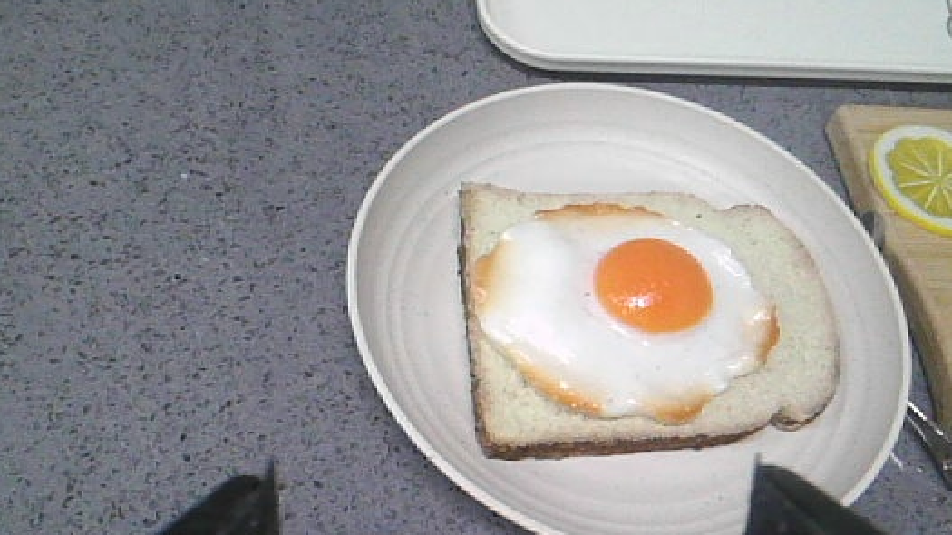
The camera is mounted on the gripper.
Please work out how wide the fried egg is. Round it.

approx. 9 centimeters

Please work out how wide the plate at x=653, y=506 is. Round it.

approx. 19 centimeters

When you look at this picture and think about how far things are from the camera, which would you say is nearer, the fried egg or the white tray at x=829, y=2?

the fried egg

